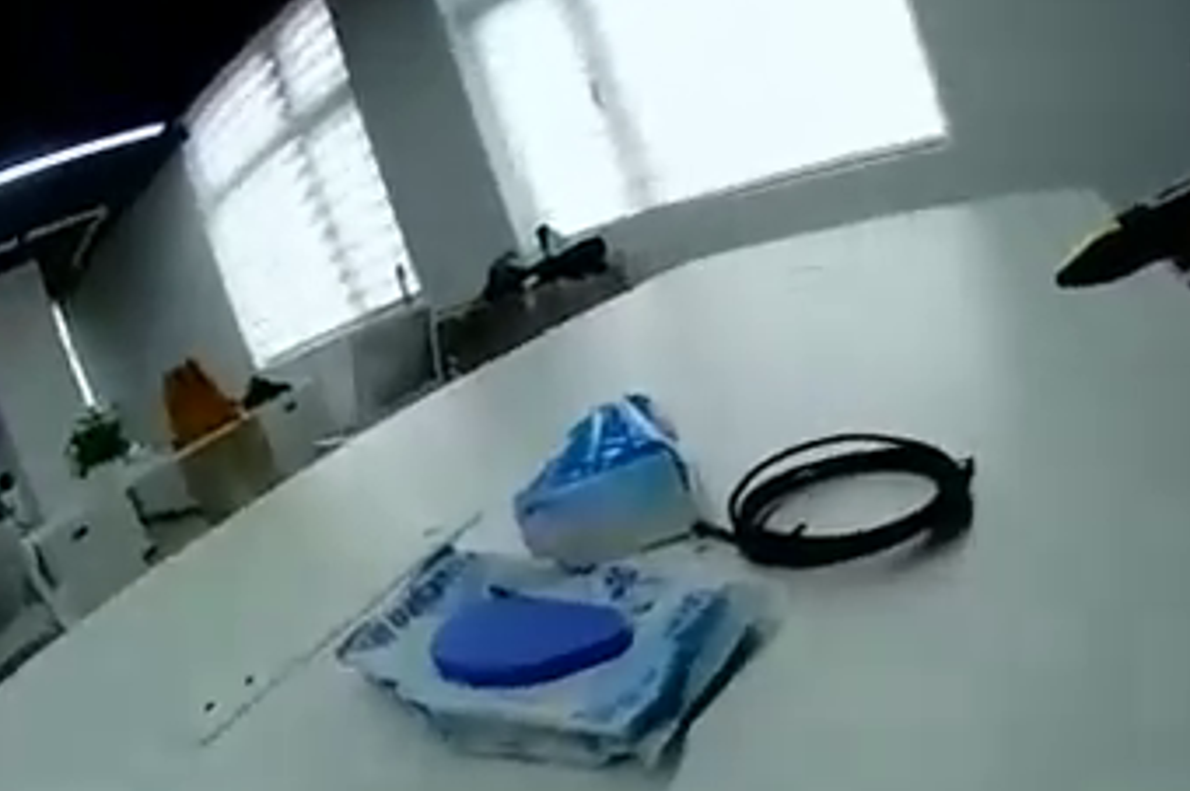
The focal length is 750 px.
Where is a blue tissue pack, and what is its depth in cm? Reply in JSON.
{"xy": [607, 477], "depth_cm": 42.6}
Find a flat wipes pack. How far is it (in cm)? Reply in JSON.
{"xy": [554, 649], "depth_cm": 32.4}
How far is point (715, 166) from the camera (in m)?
2.486
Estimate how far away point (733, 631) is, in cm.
30.4
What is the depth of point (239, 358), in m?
4.023
